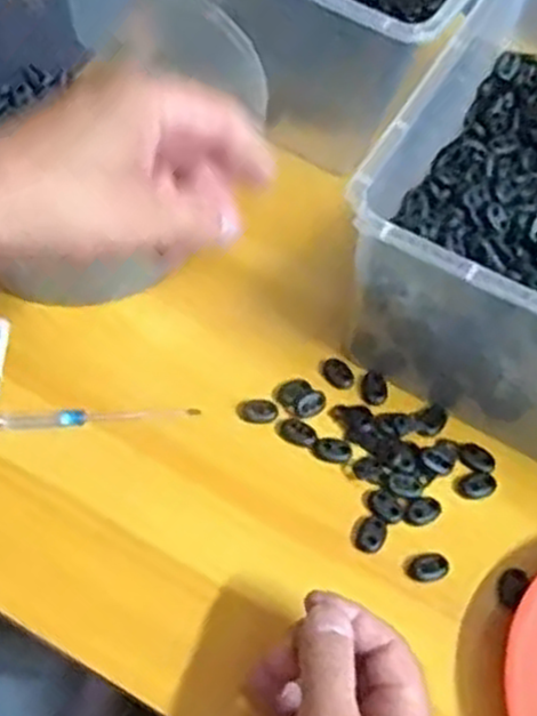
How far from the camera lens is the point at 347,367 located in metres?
0.567

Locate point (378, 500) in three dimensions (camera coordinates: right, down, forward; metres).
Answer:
(0.062, 0.083, 0.522)

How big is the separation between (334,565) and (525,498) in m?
0.123

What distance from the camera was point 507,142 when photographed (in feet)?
2.104

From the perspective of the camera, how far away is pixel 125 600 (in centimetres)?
47.7

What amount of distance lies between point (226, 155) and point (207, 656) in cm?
26.4

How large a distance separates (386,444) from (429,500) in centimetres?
4.1

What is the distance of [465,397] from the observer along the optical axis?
56.3 cm

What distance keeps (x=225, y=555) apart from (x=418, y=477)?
0.406 ft

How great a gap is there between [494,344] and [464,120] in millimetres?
162

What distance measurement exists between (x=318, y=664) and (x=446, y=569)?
13.2cm

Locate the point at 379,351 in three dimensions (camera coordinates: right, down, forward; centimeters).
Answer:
(6.8, -0.3, 57.6)

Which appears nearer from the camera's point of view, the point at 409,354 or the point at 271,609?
the point at 271,609

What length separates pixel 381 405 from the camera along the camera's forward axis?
21.86 inches

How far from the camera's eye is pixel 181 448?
0.522 m

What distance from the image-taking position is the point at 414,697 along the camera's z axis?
1.335 ft

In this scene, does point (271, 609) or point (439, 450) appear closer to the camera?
point (271, 609)

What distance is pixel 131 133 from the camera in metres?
0.339

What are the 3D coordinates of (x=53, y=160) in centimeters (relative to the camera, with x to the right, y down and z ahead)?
(-8.0, -7.2, 32.4)

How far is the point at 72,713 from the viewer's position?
21.84 inches
